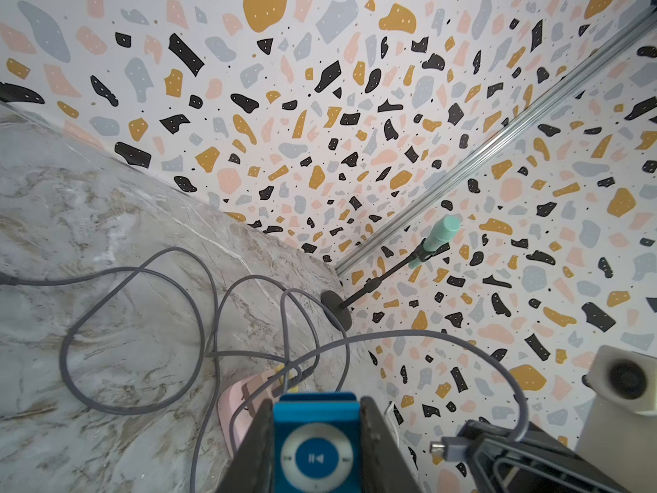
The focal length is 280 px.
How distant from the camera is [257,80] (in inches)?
19.35

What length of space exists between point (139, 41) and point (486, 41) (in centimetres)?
64.9

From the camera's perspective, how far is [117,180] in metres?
0.433

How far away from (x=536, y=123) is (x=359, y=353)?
0.729 m

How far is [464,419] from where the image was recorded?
649mm

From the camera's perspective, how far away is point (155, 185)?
49.4 cm

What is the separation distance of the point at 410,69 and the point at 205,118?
1.372ft

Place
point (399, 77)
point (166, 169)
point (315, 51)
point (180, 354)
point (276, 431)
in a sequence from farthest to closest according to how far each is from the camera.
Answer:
point (399, 77) → point (166, 169) → point (315, 51) → point (180, 354) → point (276, 431)

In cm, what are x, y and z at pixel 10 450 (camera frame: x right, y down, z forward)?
(-24.9, 14.9, 19.6)

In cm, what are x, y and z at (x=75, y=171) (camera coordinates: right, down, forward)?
(-36.6, -10.1, 38.2)

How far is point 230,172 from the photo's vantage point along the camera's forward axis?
1.940 ft

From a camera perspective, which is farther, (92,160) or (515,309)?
(515,309)

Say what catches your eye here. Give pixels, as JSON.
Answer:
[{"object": "cable plug", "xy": [451, 449]}]

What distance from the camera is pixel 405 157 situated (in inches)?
29.47

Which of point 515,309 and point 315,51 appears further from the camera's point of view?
point 515,309

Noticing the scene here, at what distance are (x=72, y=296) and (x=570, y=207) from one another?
92.6cm

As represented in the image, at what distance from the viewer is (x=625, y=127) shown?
658mm

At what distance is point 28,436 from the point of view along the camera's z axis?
0.681ft
